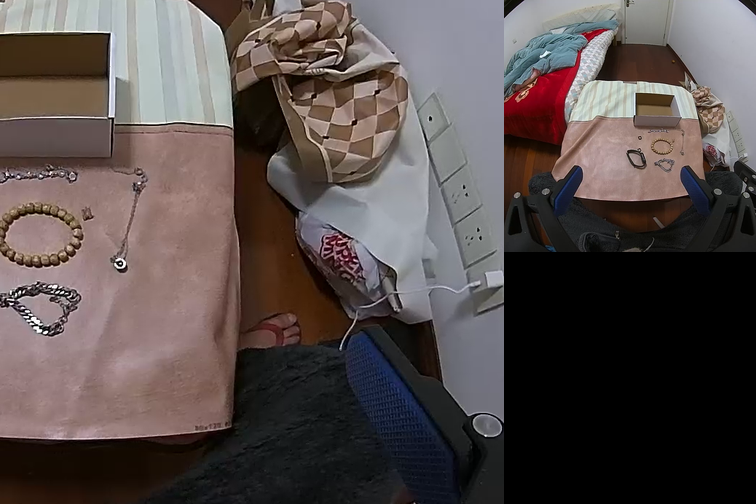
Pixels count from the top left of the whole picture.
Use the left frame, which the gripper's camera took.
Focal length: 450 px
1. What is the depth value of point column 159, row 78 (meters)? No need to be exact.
I'd say 0.50 meters.
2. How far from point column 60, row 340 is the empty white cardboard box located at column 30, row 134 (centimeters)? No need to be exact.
About 20 centimeters apart.
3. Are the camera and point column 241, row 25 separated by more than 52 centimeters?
yes
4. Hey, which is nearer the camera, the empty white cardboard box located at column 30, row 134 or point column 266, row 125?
It's the empty white cardboard box located at column 30, row 134.
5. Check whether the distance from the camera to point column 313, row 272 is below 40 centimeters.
no
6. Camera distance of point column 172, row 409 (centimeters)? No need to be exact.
It's about 38 centimeters away.
